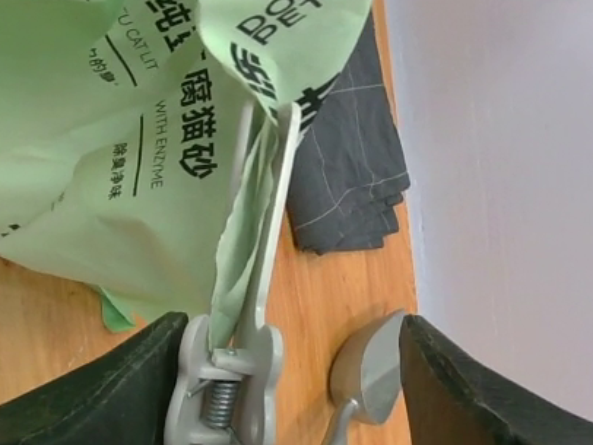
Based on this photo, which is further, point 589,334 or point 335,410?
point 589,334

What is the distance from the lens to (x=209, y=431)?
0.124m

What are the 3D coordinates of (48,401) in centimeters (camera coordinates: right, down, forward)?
(-3.8, 2.8, 8.8)

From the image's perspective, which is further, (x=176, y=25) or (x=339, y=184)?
(x=339, y=184)

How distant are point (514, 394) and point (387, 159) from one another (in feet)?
1.663

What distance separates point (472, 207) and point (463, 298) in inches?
4.34

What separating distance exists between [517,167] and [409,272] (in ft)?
0.567

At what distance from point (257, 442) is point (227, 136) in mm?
87

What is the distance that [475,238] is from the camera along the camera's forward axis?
0.669m

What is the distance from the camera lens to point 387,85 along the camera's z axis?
0.682 metres

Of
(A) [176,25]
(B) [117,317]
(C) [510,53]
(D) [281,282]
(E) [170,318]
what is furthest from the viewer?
(C) [510,53]

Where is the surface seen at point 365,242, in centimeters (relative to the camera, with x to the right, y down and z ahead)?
(7.0, 2.1, 57.1)

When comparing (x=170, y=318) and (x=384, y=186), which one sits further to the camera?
(x=384, y=186)

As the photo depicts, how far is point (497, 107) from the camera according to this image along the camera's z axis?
0.649 m

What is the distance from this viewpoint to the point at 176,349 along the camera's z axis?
0.133m

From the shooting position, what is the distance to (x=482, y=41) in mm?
654

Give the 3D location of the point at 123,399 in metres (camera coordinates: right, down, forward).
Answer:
(-0.030, 0.031, 0.099)

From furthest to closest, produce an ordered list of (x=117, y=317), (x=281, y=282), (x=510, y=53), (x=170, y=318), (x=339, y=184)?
(x=510, y=53)
(x=339, y=184)
(x=281, y=282)
(x=117, y=317)
(x=170, y=318)

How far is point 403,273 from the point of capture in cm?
66.6

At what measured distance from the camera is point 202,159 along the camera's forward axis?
0.559 ft

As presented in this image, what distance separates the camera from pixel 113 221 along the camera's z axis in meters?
0.180

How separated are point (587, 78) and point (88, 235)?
57.8 centimetres

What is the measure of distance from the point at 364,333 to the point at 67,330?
0.966 ft
